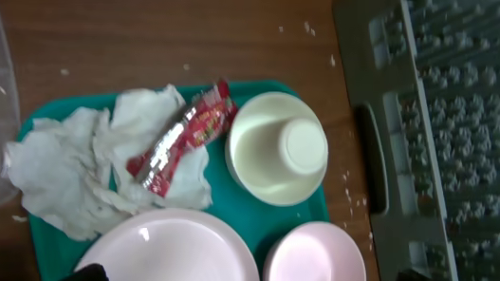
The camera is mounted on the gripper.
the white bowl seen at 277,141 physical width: 4.0 in.
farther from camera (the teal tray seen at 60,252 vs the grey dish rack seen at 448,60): The grey dish rack.
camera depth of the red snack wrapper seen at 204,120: 12.2 in.
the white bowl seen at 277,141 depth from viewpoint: 11.3 in.
